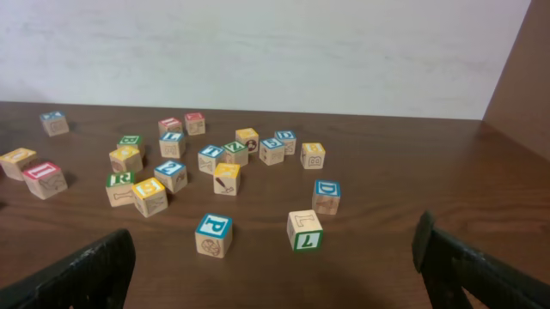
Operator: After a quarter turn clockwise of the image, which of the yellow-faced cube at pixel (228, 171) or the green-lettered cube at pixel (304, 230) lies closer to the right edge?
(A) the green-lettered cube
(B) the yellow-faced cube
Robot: B
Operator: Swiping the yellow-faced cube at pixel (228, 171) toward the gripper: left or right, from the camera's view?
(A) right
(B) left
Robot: A
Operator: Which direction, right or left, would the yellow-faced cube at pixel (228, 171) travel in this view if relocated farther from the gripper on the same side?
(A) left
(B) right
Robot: A
